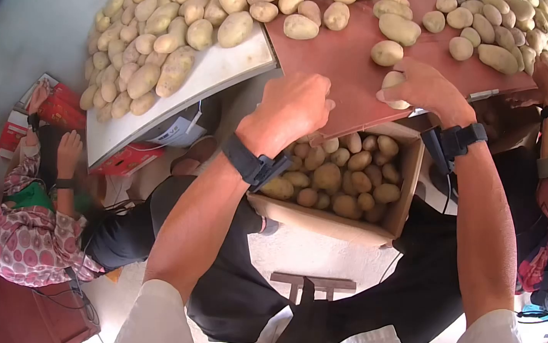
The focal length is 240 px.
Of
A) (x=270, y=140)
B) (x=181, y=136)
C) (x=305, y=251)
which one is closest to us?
(x=270, y=140)

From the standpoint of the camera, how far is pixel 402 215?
50.6 centimetres

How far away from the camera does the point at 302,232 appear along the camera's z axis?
0.784 meters

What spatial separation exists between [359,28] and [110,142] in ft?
2.083

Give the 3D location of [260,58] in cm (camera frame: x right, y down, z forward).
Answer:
(-3.3, -22.9, 44.1)

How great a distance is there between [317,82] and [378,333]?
40.8 cm

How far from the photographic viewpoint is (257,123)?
0.253 m

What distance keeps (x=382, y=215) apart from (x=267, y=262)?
0.440 metres

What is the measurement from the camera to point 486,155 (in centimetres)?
19.1

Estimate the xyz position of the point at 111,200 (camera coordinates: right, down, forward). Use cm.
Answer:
(-79.3, 11.5, 94.0)

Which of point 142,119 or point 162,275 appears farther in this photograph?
point 142,119

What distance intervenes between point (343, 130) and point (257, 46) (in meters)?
0.255

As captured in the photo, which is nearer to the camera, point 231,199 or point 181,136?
point 231,199

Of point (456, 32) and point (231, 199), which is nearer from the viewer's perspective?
point (231, 199)

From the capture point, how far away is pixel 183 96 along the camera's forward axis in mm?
465

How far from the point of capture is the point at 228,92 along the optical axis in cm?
82.6

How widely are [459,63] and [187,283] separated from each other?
64.4cm

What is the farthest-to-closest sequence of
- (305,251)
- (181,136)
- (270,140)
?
1. (305,251)
2. (181,136)
3. (270,140)

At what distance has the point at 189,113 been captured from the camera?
2.210ft

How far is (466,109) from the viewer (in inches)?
8.20

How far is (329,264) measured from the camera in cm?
76.4

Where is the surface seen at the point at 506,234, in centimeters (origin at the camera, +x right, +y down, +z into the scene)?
(26.0, 6.3, 15.9)

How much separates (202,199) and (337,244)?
0.624 m
